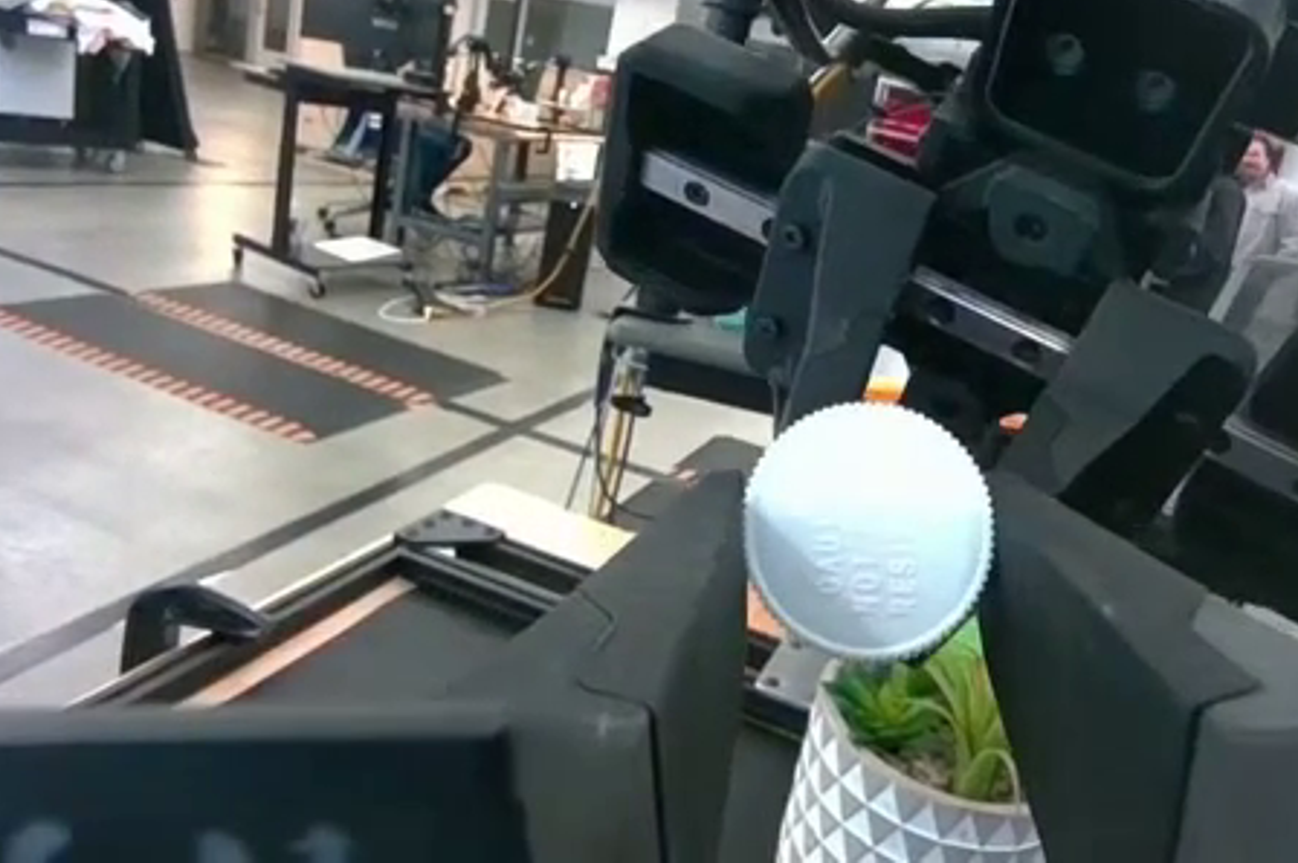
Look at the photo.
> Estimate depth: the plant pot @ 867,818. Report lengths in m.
0.403 m
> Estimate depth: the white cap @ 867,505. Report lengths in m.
0.091 m
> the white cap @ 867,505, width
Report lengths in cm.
2.4 cm
